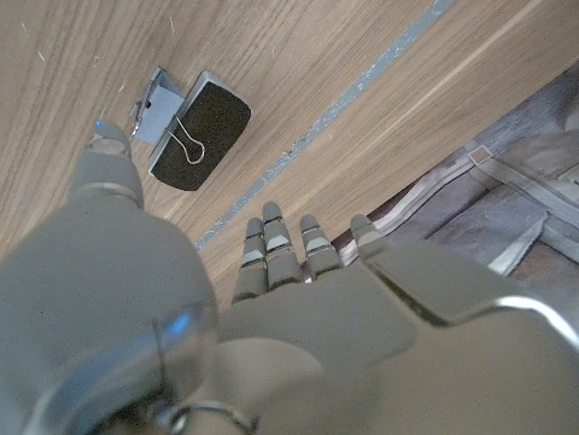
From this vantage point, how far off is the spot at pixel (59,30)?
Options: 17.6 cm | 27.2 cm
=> 17.6 cm
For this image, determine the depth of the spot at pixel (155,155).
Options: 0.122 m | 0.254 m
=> 0.254 m
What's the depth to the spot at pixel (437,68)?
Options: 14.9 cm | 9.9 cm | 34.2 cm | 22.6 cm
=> 34.2 cm
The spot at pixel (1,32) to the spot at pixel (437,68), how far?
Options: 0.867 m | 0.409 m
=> 0.409 m
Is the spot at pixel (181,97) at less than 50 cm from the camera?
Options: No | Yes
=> Yes
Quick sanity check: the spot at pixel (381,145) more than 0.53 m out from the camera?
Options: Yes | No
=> No
